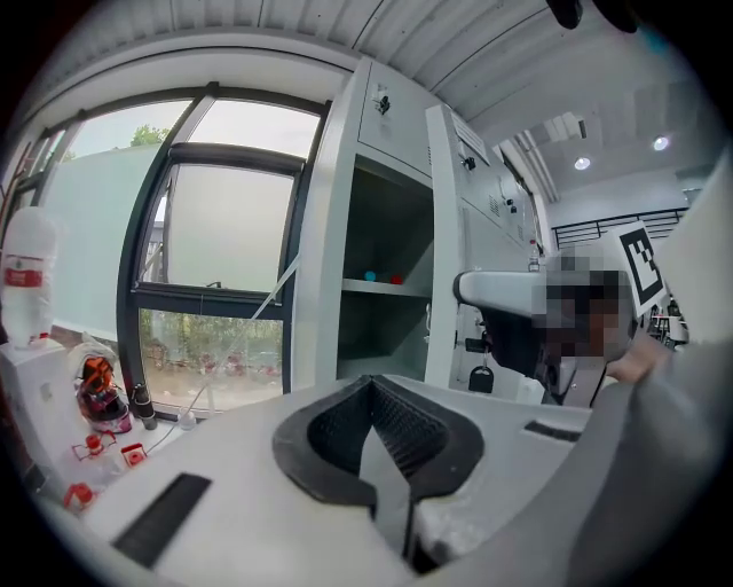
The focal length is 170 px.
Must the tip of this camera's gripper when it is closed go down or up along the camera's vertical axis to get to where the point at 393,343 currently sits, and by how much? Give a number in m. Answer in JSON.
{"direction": "down", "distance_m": 0.113}

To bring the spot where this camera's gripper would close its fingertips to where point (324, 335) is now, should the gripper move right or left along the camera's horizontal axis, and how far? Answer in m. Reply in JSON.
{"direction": "left", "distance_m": 0.065}

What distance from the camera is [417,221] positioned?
0.48 metres

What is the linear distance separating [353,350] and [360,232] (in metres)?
0.45

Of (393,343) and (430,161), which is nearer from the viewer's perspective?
(430,161)

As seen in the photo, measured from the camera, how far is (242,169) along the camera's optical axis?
770 millimetres

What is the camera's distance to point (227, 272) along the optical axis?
2.592 ft

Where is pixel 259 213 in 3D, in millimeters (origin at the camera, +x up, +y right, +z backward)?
(449, -622, -845)

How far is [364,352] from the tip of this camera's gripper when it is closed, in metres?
0.48

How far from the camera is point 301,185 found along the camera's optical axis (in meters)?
0.85

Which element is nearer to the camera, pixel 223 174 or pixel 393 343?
pixel 393 343

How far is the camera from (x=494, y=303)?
0.11m

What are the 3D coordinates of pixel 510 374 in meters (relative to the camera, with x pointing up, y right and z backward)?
(-0.311, 0.537, -0.510)

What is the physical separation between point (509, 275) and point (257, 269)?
1028mm

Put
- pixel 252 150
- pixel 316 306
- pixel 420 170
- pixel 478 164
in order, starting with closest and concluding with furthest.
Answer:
pixel 316 306 < pixel 420 170 < pixel 478 164 < pixel 252 150

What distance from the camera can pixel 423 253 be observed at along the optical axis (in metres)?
0.46

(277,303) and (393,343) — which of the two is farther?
(277,303)

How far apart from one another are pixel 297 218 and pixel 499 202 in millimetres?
931

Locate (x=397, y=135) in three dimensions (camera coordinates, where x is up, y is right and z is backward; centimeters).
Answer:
(33.4, 6.3, -29.2)

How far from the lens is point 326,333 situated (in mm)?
222

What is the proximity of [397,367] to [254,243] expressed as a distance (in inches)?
37.00

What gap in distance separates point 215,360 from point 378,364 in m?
0.92

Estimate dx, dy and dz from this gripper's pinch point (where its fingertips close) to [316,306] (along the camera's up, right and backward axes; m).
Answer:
(0.034, -0.076, -0.111)

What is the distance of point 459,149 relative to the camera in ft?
1.32

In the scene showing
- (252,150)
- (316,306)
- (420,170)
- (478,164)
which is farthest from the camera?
(252,150)

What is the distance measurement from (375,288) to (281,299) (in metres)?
0.67

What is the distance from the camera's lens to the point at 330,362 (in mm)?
222
